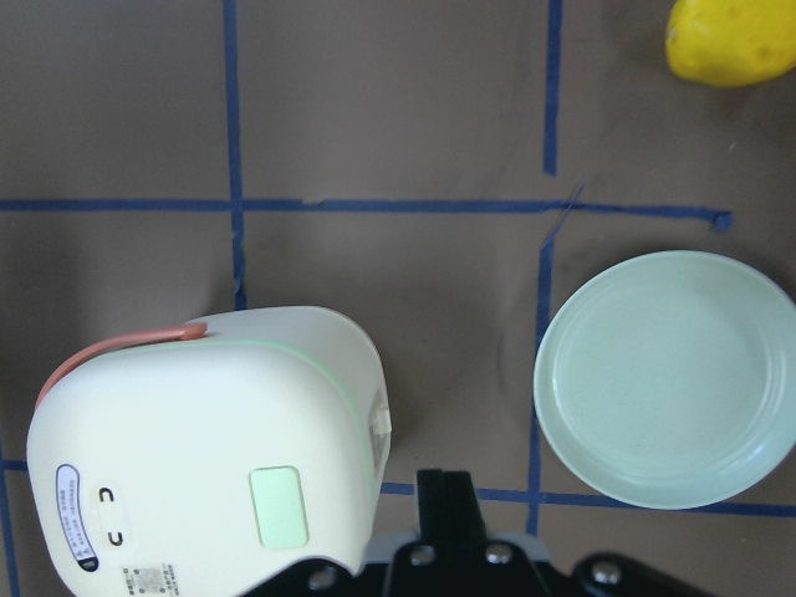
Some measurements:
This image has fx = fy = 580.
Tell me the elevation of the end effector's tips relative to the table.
27.9 cm.

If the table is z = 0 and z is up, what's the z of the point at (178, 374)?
17.0 cm.

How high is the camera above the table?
42.0 cm.

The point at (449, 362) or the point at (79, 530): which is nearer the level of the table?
The point at (449, 362).

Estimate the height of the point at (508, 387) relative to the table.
0.0 cm.

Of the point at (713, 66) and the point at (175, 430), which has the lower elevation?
The point at (713, 66).

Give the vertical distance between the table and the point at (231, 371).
16.8 cm.

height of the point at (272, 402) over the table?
17.1 cm.

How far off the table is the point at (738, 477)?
1.7 cm.

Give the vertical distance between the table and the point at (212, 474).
17.5 cm.

